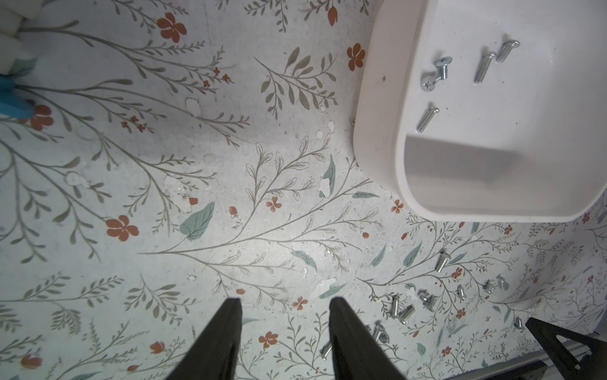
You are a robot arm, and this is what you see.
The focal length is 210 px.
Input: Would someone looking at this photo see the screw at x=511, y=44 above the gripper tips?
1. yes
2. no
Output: 1. yes
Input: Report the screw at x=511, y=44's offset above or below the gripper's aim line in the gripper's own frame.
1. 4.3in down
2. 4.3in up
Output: 2. 4.3in up
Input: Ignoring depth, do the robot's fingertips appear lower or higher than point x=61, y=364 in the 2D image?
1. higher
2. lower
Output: 1. higher
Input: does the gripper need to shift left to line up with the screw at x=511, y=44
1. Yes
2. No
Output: 2. No
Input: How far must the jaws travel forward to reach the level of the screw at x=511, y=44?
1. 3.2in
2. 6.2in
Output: 2. 6.2in
